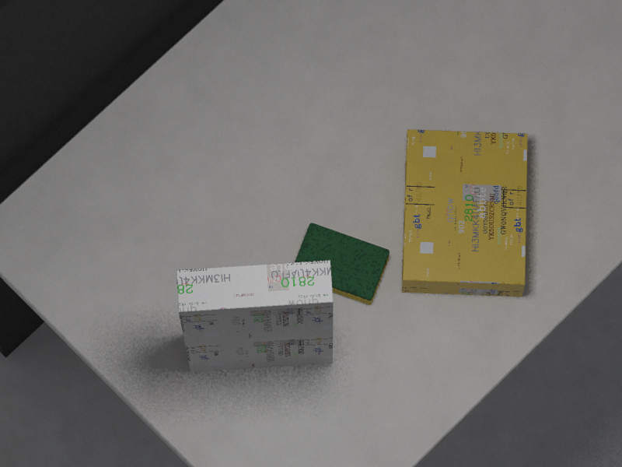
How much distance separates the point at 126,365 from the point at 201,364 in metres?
0.11

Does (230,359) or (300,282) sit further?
(230,359)

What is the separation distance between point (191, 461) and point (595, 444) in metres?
0.94

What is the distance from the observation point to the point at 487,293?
11.488ft

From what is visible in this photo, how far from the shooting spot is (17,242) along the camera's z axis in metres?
3.54

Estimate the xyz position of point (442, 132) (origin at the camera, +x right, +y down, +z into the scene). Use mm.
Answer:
(177, -136, 3516)

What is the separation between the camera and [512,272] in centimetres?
345.8

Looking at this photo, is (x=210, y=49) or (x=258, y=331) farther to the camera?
(x=210, y=49)

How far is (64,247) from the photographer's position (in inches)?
139.16

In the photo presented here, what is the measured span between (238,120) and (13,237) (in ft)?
1.14

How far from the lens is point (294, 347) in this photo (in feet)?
11.14

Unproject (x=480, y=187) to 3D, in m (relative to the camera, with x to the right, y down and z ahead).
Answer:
(0.227, -0.061, 3.493)

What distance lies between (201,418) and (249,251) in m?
0.24

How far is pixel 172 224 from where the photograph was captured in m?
3.54

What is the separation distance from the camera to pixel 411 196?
3.49m

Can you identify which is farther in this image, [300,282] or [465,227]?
[465,227]

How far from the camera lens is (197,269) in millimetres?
3213
